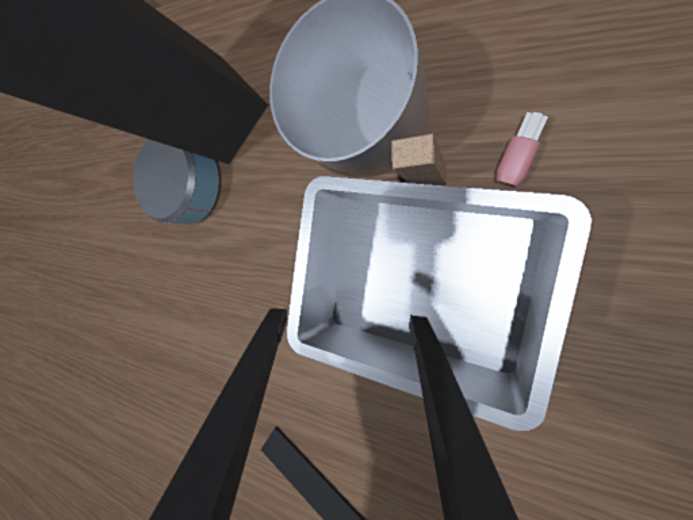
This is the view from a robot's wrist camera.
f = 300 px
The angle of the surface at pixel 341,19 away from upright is 2 deg.
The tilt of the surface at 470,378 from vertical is 0 deg.
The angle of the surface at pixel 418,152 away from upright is 90 deg.
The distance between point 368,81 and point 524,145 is 12 cm.
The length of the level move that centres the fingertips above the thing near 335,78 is 13 cm.
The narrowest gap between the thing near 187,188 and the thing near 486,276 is 13 cm.
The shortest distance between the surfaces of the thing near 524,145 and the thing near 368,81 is 5 cm.
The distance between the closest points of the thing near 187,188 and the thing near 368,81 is 11 cm.
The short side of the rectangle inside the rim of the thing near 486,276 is 10 cm.
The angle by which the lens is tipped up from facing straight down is 24 deg.
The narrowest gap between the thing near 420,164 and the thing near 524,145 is 3 cm.
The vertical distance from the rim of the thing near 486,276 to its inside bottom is 5 cm.
